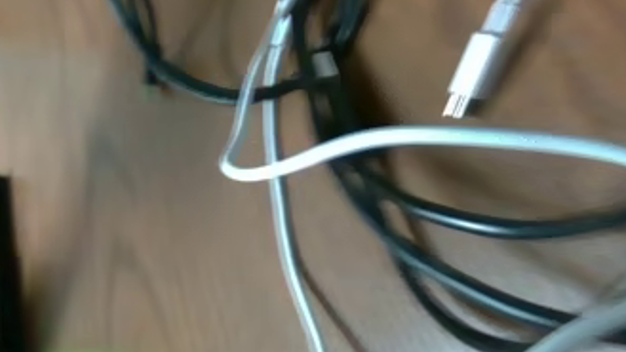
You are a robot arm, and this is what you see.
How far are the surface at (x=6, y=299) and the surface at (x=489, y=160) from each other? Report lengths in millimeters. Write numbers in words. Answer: Four hundred thirty-two millimetres
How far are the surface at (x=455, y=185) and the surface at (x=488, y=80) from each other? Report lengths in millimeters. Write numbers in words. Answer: Thirty millimetres
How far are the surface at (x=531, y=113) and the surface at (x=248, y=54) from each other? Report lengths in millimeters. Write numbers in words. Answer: One hundred forty-six millimetres
